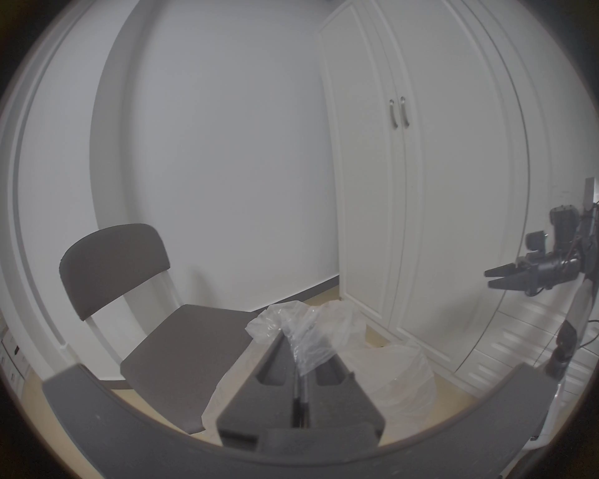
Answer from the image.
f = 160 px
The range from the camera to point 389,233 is 0.614 meters.
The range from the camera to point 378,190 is 0.607 meters.
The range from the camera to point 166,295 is 0.712 meters.
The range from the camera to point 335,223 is 1.154 meters.
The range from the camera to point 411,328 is 0.578 meters.
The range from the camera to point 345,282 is 0.961 meters.
